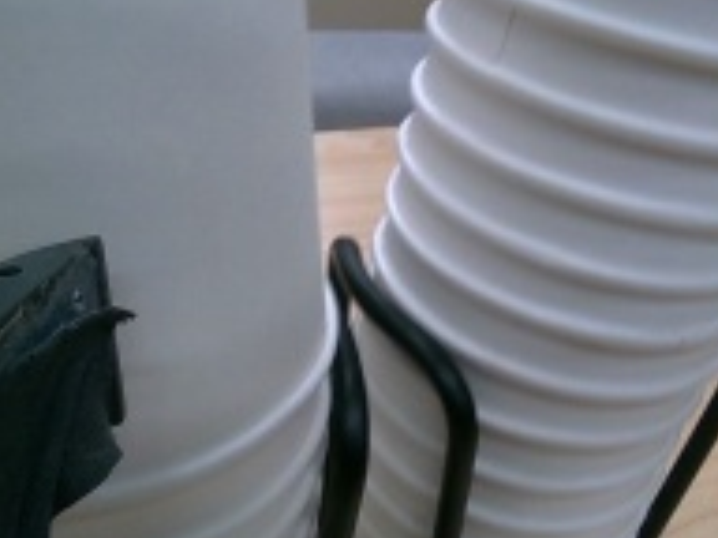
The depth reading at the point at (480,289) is 16 cm.
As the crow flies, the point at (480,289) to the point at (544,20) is 5 cm.
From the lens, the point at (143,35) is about 10 cm away.
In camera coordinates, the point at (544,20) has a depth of 13 cm.
